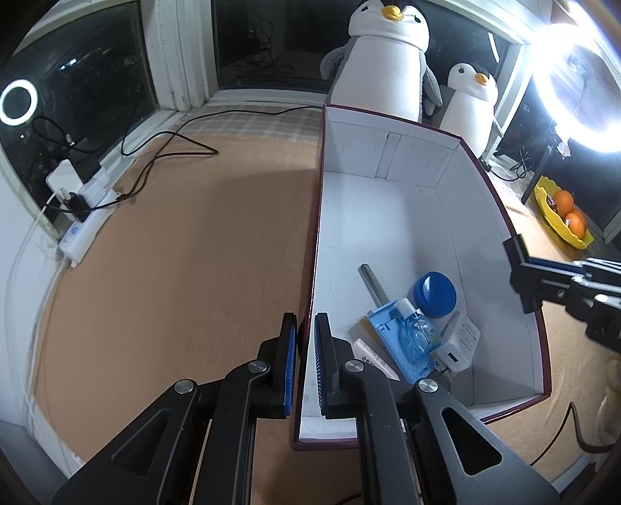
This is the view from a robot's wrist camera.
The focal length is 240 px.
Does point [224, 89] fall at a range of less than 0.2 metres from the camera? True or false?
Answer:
False.
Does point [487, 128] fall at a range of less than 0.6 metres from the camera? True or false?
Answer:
True.
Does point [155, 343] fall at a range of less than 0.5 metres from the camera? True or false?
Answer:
True.
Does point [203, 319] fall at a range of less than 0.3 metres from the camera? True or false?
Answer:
True.
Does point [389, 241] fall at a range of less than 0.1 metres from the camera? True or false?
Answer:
False.
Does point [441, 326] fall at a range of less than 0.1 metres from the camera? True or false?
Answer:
False.
